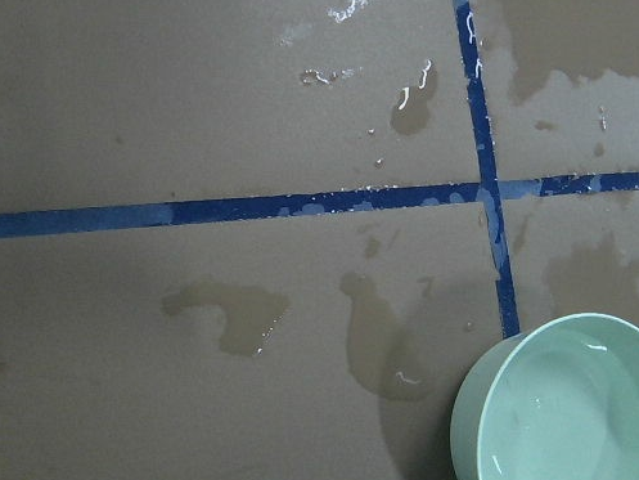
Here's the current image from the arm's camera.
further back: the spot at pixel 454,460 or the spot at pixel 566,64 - The spot at pixel 566,64
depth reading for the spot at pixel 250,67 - 279mm
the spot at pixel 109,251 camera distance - 253mm
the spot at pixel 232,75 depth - 276mm
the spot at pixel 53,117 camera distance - 253mm
